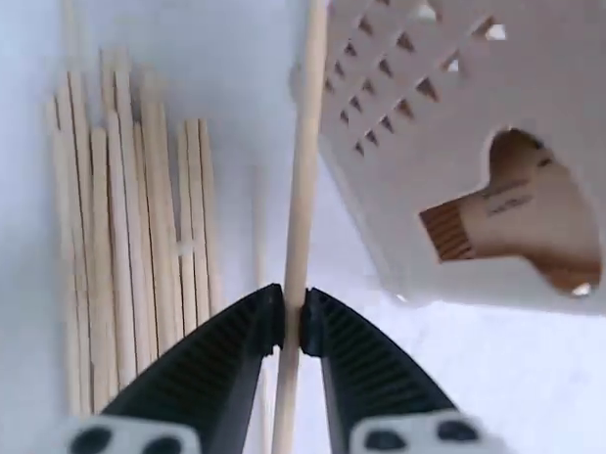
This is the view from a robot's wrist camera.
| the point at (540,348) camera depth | 10 inches |
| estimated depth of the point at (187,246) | 8 inches |
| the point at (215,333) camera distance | 4 inches |
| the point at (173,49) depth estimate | 8 inches |
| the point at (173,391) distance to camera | 3 inches |
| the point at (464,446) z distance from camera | 3 inches |
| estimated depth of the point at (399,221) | 8 inches |
